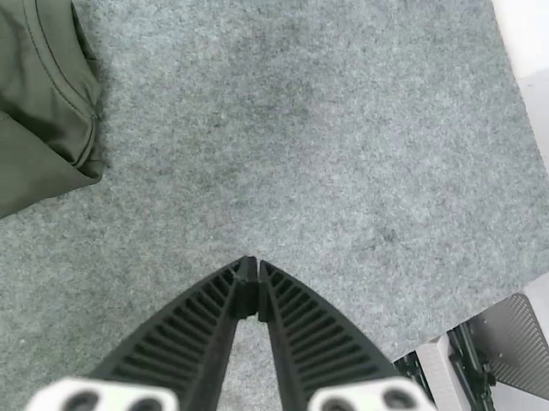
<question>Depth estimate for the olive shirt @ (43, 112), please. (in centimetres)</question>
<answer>Approx. 24.7 centimetres</answer>
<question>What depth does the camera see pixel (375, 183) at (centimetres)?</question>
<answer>Approx. 33.8 centimetres</answer>
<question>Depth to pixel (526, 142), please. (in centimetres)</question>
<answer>Approx. 39.5 centimetres</answer>
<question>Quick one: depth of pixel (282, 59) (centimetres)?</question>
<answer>Approx. 31.6 centimetres</answer>
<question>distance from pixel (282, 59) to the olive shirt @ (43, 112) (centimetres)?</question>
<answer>Approx. 17.8 centimetres</answer>
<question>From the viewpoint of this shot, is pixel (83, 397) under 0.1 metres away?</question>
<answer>Yes</answer>
